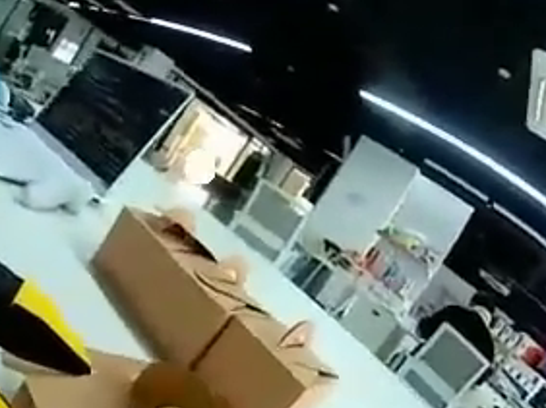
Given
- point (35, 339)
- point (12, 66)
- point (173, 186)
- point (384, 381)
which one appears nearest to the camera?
point (35, 339)

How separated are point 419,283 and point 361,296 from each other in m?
0.979

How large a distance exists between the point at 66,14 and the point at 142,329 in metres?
6.129

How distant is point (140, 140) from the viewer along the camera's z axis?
69.0 cm

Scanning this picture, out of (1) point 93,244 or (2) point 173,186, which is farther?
(2) point 173,186

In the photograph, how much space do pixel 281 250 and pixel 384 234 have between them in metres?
1.688

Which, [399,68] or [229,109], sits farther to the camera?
[229,109]

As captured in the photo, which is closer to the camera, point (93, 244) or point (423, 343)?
point (93, 244)

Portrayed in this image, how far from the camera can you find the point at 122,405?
148 mm

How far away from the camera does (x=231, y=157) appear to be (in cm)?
544.0

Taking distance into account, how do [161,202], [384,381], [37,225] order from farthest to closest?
[161,202], [384,381], [37,225]

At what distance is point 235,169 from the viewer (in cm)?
543.6

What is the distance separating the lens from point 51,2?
15.999 ft

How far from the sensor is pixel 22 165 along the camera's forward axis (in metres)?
0.559

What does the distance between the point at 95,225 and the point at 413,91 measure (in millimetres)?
3916

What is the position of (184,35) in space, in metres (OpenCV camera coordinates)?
(-1.069, -2.304, 5.116)

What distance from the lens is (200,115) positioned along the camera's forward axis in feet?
17.521

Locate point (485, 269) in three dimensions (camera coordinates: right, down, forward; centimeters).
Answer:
(314.8, 82.9, 531.2)

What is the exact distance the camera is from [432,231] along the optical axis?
13.447 ft

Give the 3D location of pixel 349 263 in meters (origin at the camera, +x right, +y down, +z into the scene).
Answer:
(0.749, 0.554, 3.860)

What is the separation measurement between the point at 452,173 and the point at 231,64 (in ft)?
10.794

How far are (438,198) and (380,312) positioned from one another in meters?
1.723

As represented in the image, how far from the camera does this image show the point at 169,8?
5014 mm
